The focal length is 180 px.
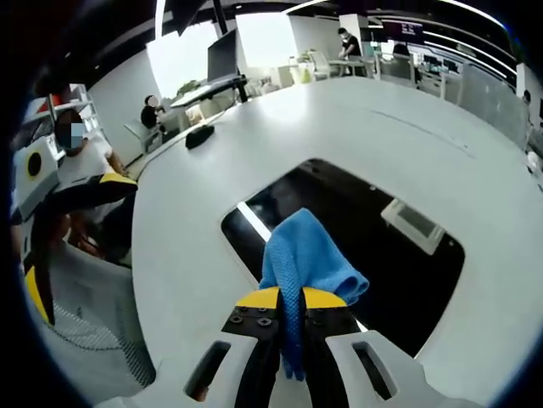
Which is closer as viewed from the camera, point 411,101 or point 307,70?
point 411,101

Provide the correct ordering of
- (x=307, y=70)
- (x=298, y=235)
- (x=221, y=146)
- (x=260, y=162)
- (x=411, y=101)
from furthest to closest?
(x=307, y=70) > (x=411, y=101) > (x=221, y=146) > (x=260, y=162) > (x=298, y=235)

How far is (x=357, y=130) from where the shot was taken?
29.0 cm

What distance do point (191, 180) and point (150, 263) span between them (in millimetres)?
155

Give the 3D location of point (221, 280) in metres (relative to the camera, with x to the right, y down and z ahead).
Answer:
(-0.057, 0.066, 0.149)

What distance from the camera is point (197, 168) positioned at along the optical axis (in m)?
0.299

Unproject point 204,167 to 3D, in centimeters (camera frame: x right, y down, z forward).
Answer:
(-14.4, -7.3, 29.5)

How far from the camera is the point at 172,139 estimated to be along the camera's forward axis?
0.506 m

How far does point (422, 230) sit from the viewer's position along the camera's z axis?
136 mm

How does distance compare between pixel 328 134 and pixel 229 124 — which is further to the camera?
pixel 229 124

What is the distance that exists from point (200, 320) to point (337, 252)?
0.130 m

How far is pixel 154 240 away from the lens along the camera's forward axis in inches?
7.81

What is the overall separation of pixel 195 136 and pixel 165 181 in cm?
14.8

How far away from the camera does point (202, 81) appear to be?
2.048 metres

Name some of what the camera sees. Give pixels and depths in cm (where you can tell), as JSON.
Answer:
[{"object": "dark mouse", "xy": [201, 136], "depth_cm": 38.9}, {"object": "white counter", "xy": [355, 120], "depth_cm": 32.4}, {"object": "blue cloth", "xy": [307, 255], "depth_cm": 12.0}, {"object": "mirror", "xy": [381, 255]}]

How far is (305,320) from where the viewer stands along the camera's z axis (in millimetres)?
74

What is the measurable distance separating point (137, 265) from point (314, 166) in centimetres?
27.9

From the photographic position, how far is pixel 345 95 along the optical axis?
47.6 cm
